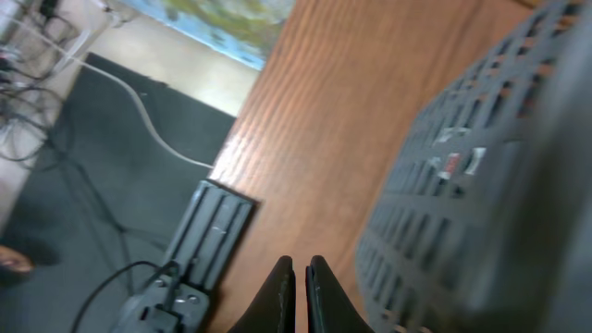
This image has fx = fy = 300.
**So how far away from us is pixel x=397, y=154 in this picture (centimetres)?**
Somewhere near 34.1 cm.

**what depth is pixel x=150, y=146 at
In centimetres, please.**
Pixel x=150, y=146 sits about 114.6 cm away.

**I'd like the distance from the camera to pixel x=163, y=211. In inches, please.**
Maybe 44.8 in.

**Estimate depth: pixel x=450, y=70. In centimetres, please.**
Close to 34.6 cm.

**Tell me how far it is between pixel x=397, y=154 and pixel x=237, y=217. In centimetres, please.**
About 19.2 cm apart.

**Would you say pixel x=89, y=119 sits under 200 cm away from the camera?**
Yep

